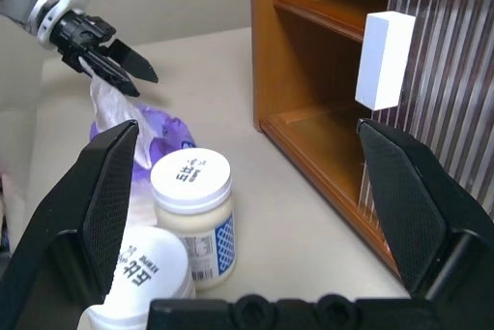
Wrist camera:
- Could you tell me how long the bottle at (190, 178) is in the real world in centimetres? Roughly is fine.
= 10
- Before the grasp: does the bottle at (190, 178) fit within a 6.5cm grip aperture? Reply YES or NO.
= YES.
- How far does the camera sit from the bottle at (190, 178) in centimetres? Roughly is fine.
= 26
